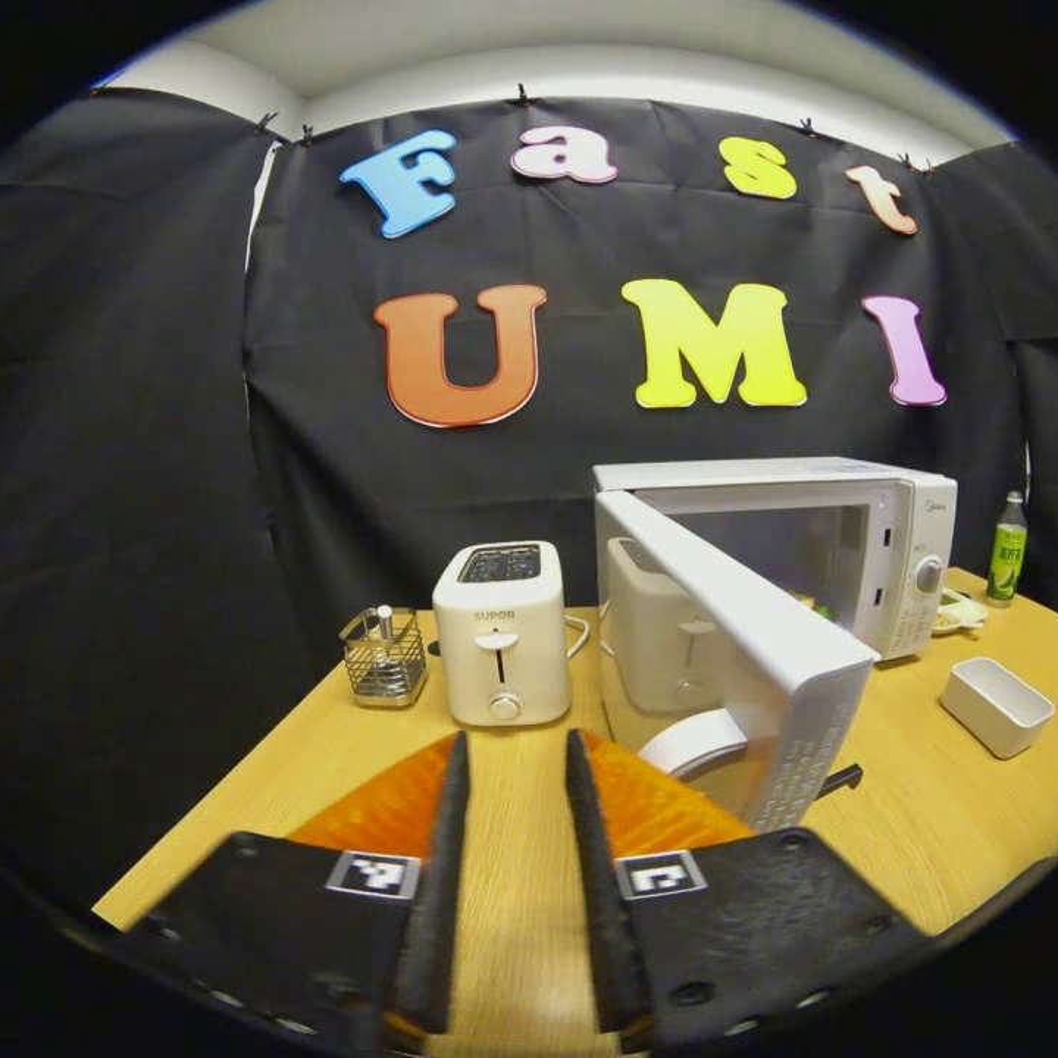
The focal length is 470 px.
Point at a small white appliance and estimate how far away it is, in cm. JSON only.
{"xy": [500, 585], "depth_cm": 45.2}
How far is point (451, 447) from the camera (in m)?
0.832
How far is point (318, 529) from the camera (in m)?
0.855
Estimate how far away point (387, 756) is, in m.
0.414
